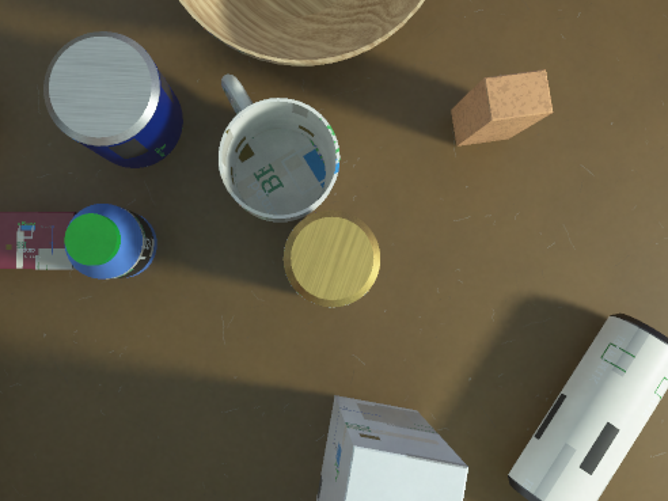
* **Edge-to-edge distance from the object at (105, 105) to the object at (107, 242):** 1.2 in
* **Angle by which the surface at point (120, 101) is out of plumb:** 90 degrees
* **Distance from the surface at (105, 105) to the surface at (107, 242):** 3.1 in
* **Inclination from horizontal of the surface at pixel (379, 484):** 0 degrees
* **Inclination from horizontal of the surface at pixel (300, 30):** 47 degrees
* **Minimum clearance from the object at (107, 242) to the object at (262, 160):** 2.3 in
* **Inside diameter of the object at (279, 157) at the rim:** 2.7 in
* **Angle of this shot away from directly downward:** 3 degrees
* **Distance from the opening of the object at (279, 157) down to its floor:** 3.4 in
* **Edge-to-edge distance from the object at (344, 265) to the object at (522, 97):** 3.8 in
